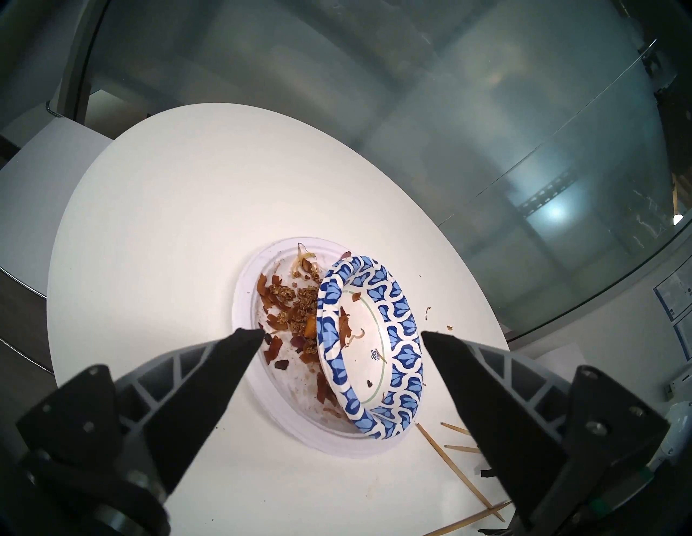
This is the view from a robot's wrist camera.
- camera to the deeper blue-patterned plate located at (373, 336) distance pls
Reply in plain English.
- It's roughly 32.8 centimeters from the lens.
- camera to the wide plain white plate located at (258, 378) distance pls
Reply in plain English.
- It's roughly 20.5 centimeters from the lens.
- camera to pixel (100, 331) distance pls
Reply in plain English.
- It's roughly 16.2 centimeters from the lens.
- camera to pixel (564, 246) distance pls
Reply in plain English.
- It's roughly 114.2 centimeters from the lens.
- camera to pixel (322, 389) distance pls
Reply in plain English.
- It's roughly 25.3 centimeters from the lens.
